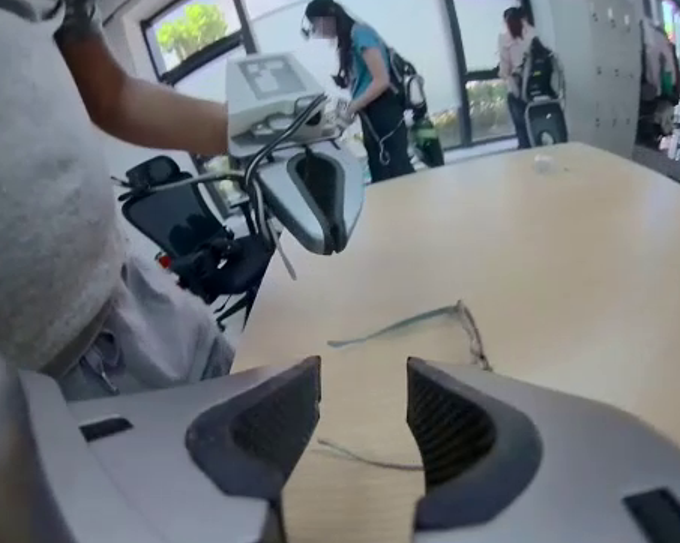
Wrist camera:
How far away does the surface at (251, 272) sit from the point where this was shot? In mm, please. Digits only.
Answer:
1173
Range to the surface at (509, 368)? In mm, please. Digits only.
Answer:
170
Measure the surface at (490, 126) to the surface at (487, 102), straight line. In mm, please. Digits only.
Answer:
249
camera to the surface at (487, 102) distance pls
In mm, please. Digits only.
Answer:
1603
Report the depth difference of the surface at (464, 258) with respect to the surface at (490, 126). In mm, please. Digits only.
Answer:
-1459
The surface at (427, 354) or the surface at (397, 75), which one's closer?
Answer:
surface at (427, 354)
